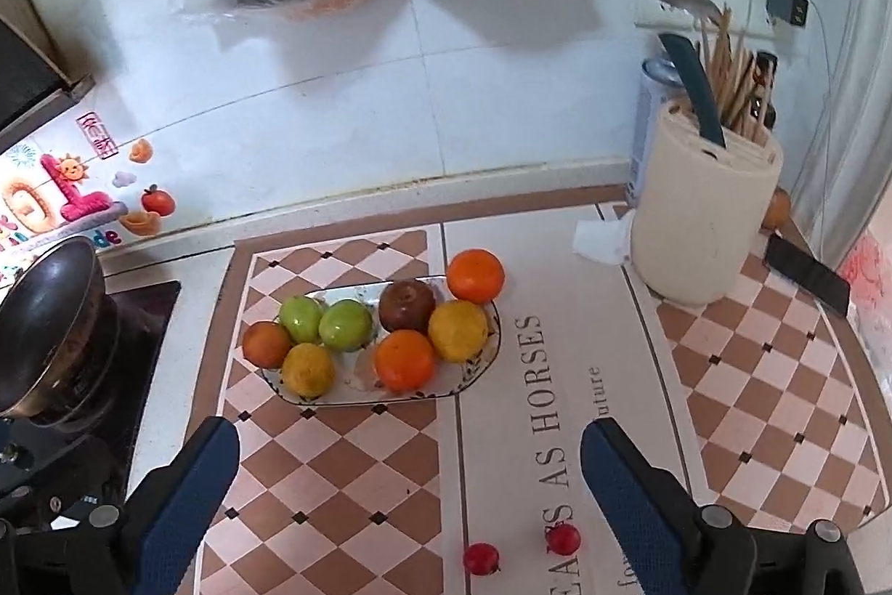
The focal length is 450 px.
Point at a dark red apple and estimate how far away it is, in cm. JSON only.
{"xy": [404, 303], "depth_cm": 47.5}
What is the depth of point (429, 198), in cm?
63.5
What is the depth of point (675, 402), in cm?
40.3
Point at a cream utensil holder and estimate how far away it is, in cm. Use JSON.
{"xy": [703, 197], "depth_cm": 35.9}
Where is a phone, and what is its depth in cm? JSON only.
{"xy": [788, 260], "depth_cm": 45.6}
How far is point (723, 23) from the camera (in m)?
0.283
